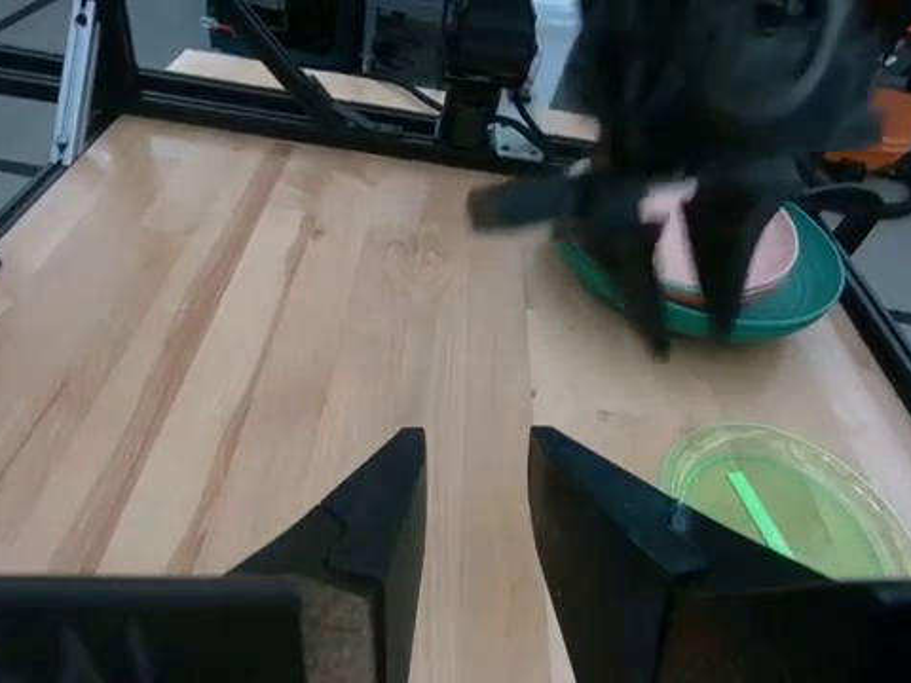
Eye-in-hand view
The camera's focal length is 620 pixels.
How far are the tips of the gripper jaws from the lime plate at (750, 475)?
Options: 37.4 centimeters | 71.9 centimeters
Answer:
37.4 centimeters
